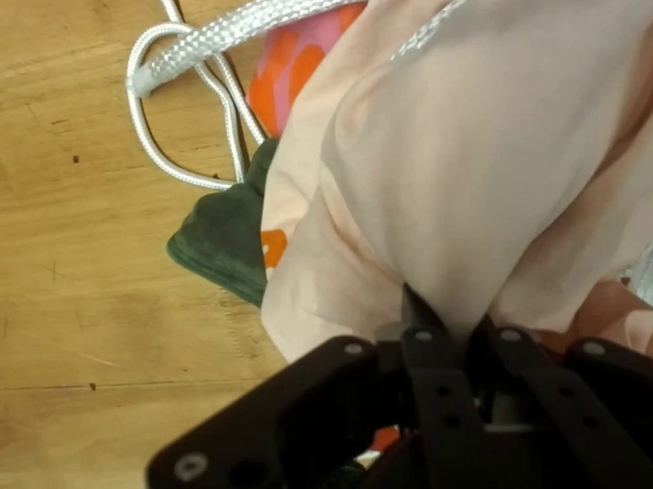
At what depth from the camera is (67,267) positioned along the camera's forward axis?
0.352 metres

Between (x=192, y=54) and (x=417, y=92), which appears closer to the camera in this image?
(x=417, y=92)

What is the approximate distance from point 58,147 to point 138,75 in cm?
8.4

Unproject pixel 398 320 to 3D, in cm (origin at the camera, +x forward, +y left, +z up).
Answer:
(15.7, -2.3, -2.4)

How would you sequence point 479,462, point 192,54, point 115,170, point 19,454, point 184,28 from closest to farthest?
point 479,462 < point 192,54 < point 184,28 < point 115,170 < point 19,454

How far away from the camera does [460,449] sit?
3.12 inches

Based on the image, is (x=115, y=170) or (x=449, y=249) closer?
(x=449, y=249)

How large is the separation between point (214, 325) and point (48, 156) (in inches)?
5.95

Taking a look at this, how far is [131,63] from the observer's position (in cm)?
29.2

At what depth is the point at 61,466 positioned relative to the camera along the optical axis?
1.356 feet

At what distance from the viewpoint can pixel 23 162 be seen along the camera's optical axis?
332mm

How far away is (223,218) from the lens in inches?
10.46

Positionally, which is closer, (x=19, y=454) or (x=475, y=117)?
(x=475, y=117)

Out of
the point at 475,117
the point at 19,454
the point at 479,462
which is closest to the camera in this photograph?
the point at 479,462

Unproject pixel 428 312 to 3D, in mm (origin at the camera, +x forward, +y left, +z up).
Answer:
(142, -30, -20)

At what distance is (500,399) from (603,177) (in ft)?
0.241

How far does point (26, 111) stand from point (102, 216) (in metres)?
0.077

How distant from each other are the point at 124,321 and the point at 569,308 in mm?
303

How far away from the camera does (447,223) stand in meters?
0.141

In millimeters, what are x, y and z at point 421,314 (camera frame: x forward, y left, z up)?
(142, -27, -20)

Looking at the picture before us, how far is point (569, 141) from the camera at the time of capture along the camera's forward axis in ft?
0.448

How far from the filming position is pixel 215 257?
247 millimetres

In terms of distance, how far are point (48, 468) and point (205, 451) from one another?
0.415m
